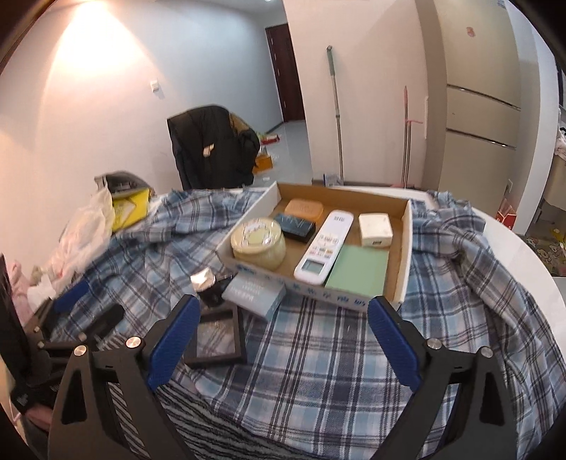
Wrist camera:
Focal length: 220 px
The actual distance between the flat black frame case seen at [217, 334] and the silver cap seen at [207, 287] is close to 2.3 in.
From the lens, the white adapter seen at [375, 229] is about 11.3 in away.
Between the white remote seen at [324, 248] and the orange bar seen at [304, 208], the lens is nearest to the white remote.
